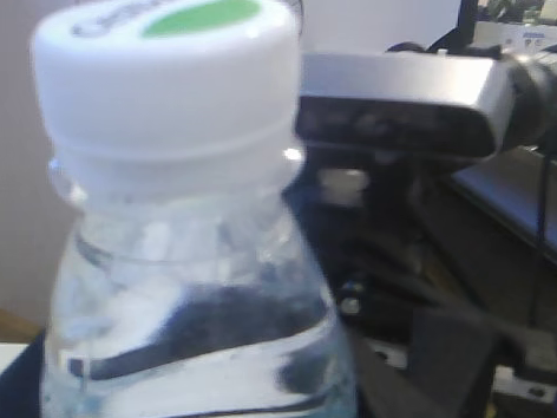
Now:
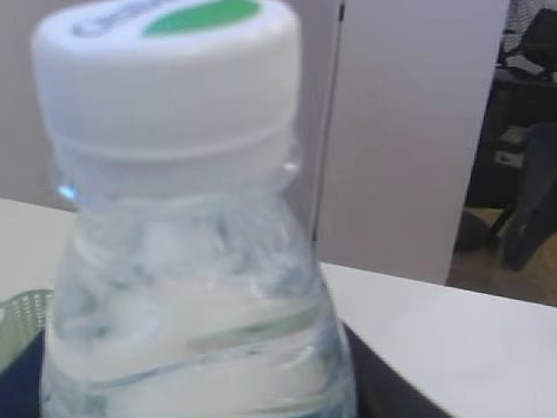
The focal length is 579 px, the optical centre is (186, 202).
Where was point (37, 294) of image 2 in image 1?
out of view
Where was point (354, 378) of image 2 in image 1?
on the gripper
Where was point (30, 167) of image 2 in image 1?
out of view
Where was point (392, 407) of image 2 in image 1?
on the gripper
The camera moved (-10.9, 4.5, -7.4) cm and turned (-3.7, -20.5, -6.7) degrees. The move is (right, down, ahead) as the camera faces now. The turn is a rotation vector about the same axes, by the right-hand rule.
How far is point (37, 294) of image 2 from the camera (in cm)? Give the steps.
Same point in image 1: out of view, so can't triangulate
Estimated depth ≈ 61.3 cm
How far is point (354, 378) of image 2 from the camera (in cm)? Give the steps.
Same point in image 1: it moves with the camera, so can't triangulate
Estimated depth ≈ 9.1 cm
